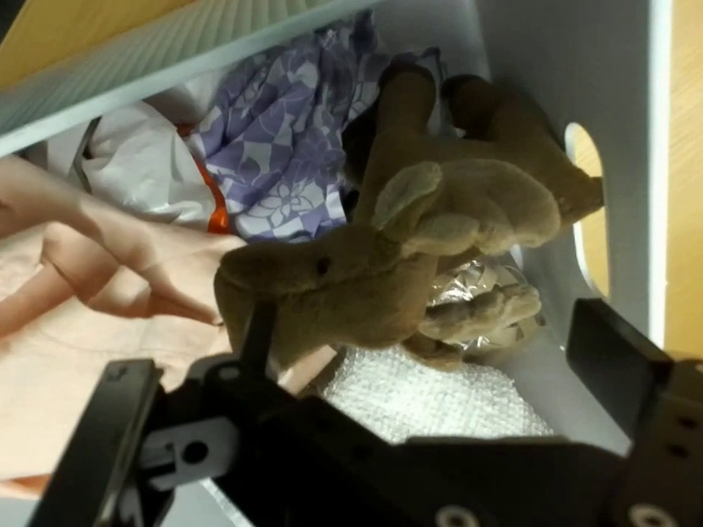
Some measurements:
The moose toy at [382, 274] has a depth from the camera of 16.4 cm.
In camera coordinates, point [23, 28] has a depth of 27.9 cm.
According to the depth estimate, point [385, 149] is 22.8 cm from the camera.
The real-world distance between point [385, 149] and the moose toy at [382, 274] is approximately 8.2 cm.
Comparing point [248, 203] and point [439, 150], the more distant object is point [248, 203].
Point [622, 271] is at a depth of 23.6 cm.
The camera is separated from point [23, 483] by 20.5 cm.
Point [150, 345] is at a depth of 21.3 cm.
